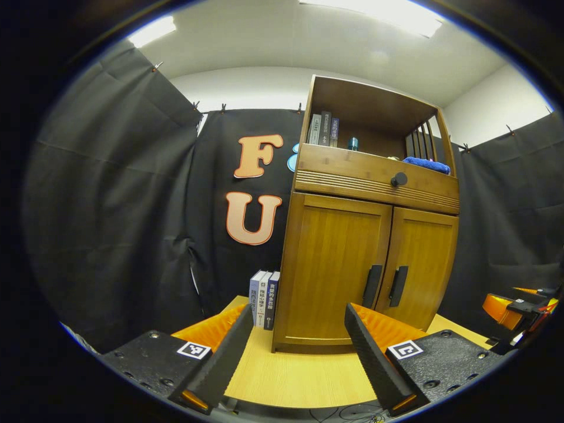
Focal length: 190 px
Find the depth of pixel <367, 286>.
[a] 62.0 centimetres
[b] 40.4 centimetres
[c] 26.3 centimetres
b
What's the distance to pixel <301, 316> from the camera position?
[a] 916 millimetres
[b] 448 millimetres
b
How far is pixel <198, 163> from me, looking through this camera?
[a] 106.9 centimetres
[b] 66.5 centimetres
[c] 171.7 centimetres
a
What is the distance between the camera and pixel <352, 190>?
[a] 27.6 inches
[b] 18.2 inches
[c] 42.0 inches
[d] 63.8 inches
b
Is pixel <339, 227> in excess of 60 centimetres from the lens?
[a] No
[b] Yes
a
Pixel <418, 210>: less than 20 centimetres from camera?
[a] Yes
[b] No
b
